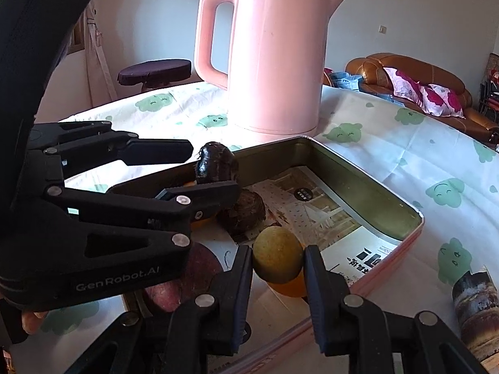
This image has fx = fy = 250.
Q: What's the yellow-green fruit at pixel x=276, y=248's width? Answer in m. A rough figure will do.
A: 0.02 meters
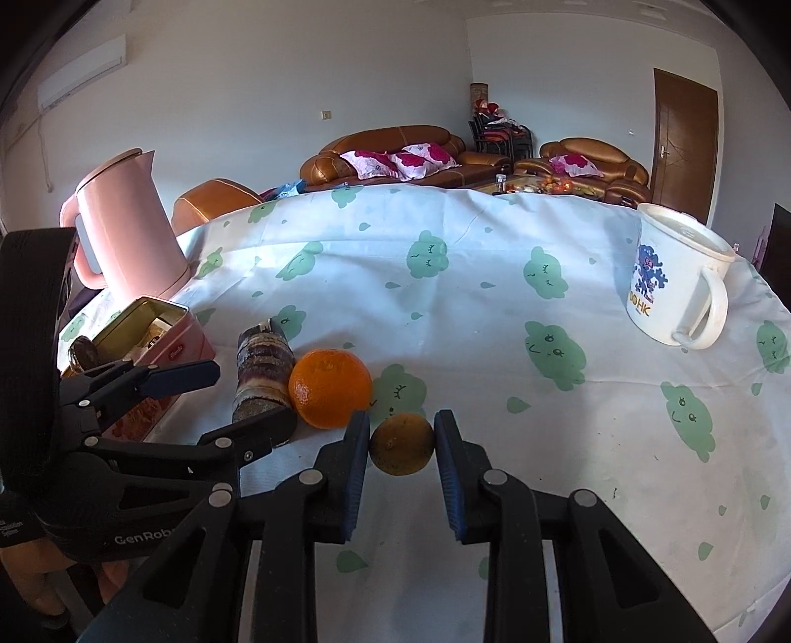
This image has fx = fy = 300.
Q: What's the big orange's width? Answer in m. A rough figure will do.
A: 0.04 meters
